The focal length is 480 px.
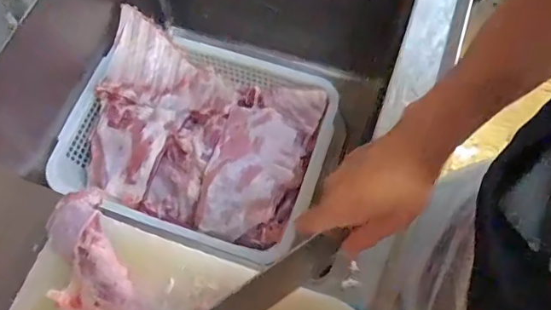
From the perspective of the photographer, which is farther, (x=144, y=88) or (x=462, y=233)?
(x=144, y=88)

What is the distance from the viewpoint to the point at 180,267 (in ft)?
1.62

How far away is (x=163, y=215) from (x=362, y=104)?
1.663 feet

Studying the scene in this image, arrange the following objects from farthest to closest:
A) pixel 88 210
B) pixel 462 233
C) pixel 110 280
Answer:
1. pixel 88 210
2. pixel 110 280
3. pixel 462 233

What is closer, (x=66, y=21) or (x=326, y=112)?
(x=326, y=112)

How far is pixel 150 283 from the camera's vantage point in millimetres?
482

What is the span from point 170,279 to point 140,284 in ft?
0.10

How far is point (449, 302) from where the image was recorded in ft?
1.17

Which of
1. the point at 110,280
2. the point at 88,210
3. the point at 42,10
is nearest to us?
the point at 110,280

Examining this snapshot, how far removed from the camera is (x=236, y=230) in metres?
0.81

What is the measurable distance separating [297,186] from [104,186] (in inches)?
13.60

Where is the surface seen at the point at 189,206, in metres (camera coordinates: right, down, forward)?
(-0.151, 0.091, 0.852)

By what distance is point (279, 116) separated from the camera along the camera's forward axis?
0.87m

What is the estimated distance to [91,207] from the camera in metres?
0.53

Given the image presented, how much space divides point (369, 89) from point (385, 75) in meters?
0.05

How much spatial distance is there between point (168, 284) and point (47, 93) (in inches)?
22.11

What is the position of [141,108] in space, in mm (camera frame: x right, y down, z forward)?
(-241, -83, 864)

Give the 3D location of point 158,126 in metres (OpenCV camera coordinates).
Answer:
(-0.208, -0.051, 0.854)

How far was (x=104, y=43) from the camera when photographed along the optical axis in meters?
1.06

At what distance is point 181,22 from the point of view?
1.04 meters

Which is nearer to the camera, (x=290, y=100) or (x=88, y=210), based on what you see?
(x=88, y=210)

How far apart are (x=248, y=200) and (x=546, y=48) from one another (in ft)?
1.77

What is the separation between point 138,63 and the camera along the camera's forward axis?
934 mm
